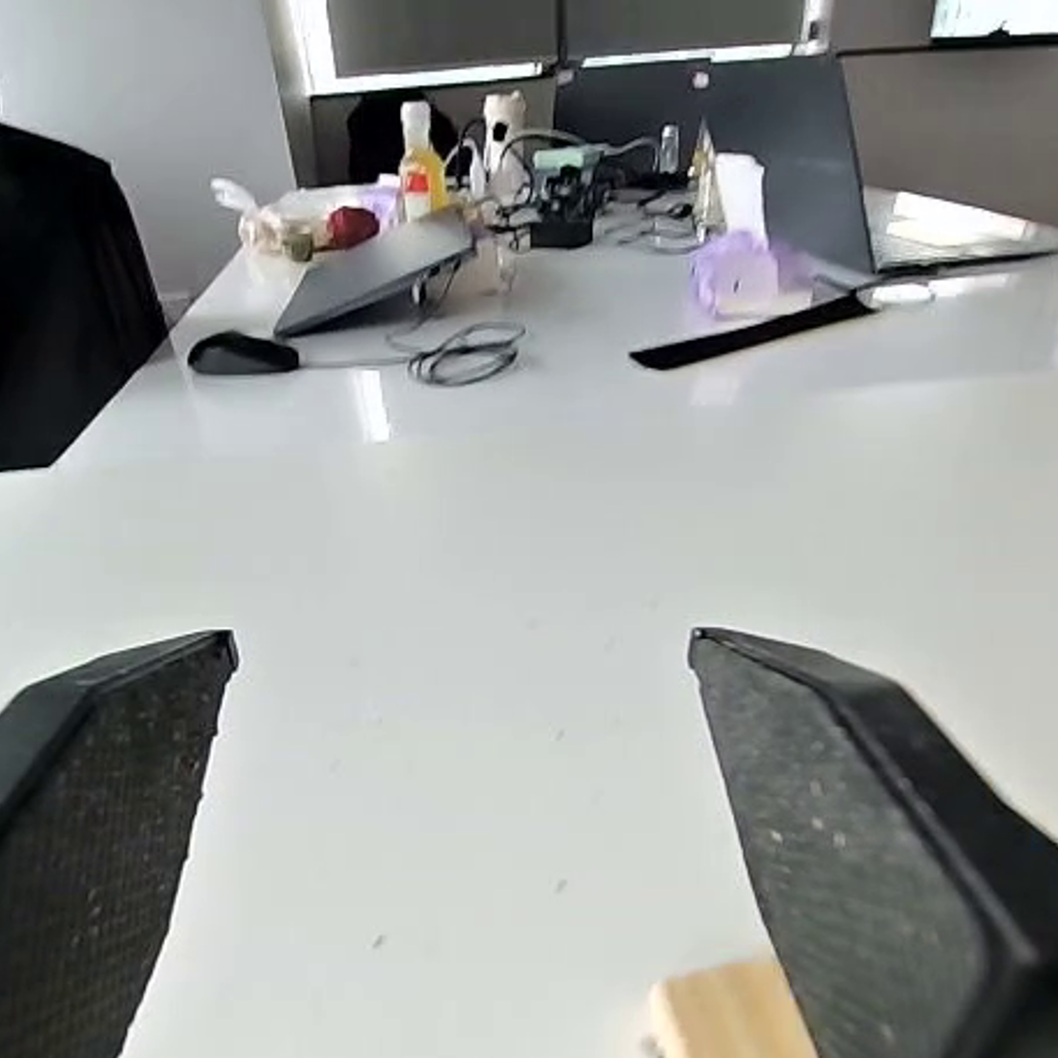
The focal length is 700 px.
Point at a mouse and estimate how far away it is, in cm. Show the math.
Pixel: (230, 353)
Opposite edges: (190, 354), (297, 354)
Size in pixels = 297 - 190 = 107 px
Actual size ≈ 10.2 cm
Distance = focal length * actual size / size in pixels = 700 * 10.2 / 107 = 66.7 cm
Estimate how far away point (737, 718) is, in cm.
8.5
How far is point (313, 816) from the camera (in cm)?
25.4
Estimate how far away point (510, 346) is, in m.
0.673
